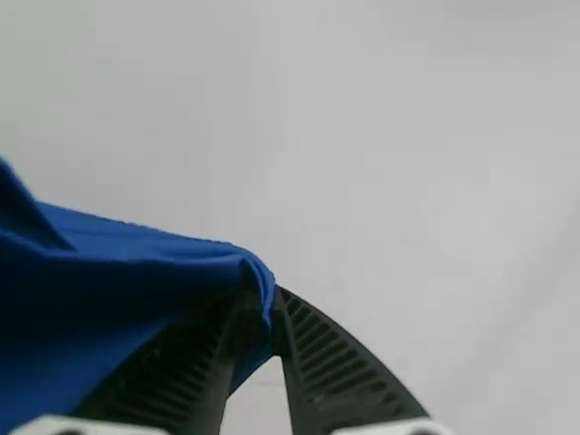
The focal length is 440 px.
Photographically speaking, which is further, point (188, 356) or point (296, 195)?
point (296, 195)

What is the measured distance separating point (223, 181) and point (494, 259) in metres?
0.258

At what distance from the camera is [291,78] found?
0.382 m

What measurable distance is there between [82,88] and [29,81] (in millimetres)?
46

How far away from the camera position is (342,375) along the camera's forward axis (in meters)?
0.094

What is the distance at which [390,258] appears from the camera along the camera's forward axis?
1.312ft

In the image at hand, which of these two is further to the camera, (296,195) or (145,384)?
(296,195)

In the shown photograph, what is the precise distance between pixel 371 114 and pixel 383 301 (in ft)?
0.555

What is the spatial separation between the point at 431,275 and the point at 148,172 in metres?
0.268

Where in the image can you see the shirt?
(89,304)

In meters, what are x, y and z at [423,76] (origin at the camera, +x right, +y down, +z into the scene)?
(0.122, -0.130, 0.405)

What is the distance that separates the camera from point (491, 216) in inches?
16.21

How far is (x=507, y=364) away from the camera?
0.410m

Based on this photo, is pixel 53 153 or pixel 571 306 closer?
pixel 53 153

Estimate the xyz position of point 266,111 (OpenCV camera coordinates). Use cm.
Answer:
(-2.0, -9.1, 37.9)

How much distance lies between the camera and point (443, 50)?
0.409 meters

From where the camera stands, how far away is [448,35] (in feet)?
1.347

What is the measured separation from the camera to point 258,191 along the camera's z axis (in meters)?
0.377
